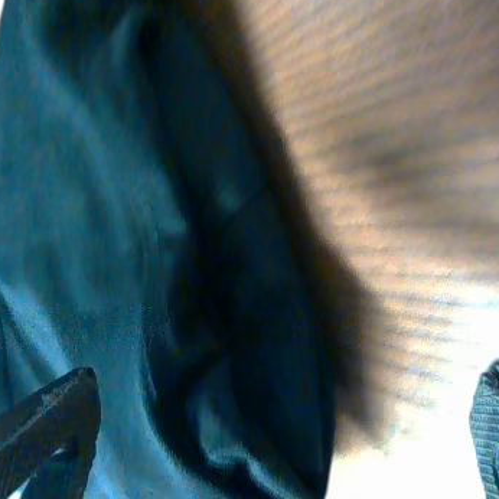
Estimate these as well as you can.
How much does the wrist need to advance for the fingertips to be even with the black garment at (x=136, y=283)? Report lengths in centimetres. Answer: Around 4.1 centimetres.
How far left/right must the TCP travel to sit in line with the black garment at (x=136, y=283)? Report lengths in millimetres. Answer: Left by 42 millimetres.
